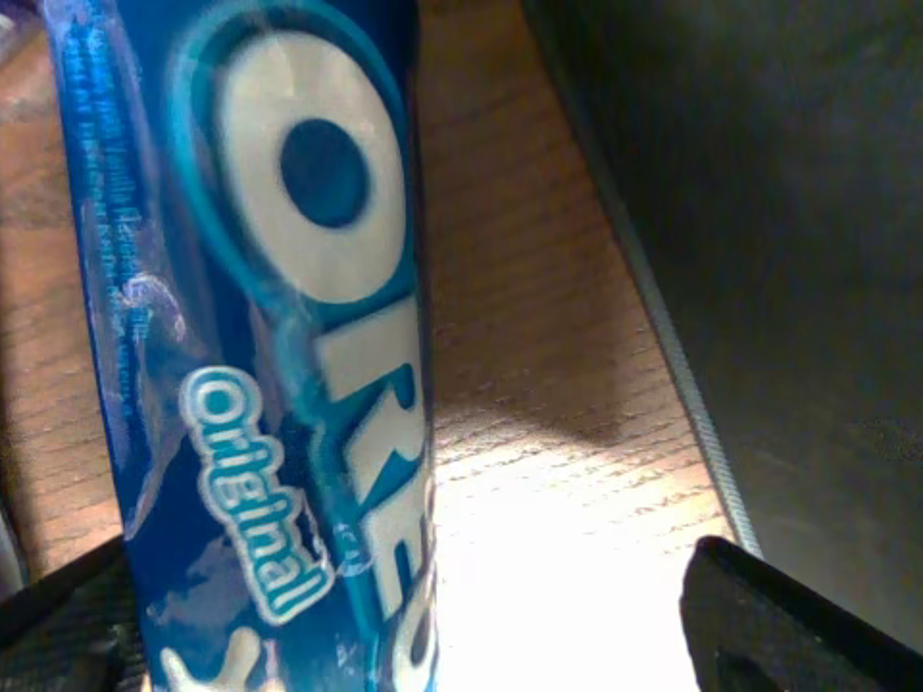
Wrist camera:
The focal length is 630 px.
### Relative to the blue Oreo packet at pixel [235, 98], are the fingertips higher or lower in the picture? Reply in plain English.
In the picture, the fingertips appear lower than the blue Oreo packet at pixel [235, 98].

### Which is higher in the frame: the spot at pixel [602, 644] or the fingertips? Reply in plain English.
In the frame, the fingertips appear higher than the spot at pixel [602, 644].

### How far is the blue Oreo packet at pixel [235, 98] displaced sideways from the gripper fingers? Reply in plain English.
Seen from the wrist camera, the blue Oreo packet at pixel [235, 98] is offset from the fingertips by 1.7 centimeters to the left.

